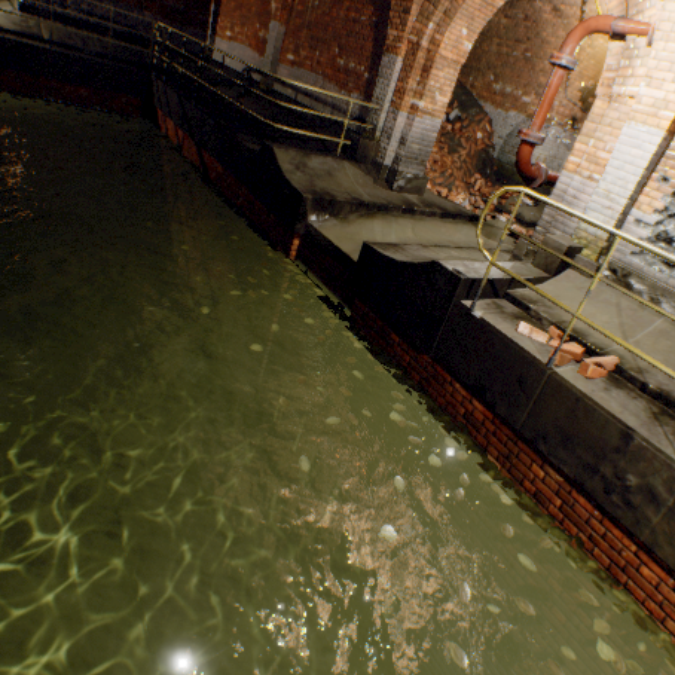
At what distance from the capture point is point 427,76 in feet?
26.1

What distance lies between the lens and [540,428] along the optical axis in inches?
167

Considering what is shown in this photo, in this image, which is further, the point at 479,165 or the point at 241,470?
the point at 479,165

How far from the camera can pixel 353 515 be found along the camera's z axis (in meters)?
6.91

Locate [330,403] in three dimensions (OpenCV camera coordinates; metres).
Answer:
(-0.07, 0.94, 7.14)

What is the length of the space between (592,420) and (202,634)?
5630 millimetres

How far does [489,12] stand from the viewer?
24.3ft

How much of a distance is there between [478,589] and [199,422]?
5852 millimetres

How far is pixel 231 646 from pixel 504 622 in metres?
3.58

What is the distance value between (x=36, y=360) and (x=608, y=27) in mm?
11457

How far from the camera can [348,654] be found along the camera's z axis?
6.39m

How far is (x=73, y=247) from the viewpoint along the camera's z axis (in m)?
13.7

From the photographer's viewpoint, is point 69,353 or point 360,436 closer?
point 360,436

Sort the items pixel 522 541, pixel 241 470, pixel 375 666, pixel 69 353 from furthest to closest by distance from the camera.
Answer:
pixel 69 353, pixel 241 470, pixel 375 666, pixel 522 541

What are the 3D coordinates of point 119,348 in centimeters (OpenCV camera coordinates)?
(-468, 18, 1088)

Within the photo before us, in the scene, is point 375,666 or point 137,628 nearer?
point 375,666

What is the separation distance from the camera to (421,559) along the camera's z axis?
583 centimetres

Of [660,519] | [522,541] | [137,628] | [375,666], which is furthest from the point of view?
[137,628]

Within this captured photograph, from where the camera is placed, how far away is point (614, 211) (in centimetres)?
541

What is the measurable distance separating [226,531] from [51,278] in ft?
28.5

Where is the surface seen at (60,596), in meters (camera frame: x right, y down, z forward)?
(-3.56, 3.32, 6.88)

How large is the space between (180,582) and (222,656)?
3.76 feet

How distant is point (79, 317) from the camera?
37.9ft
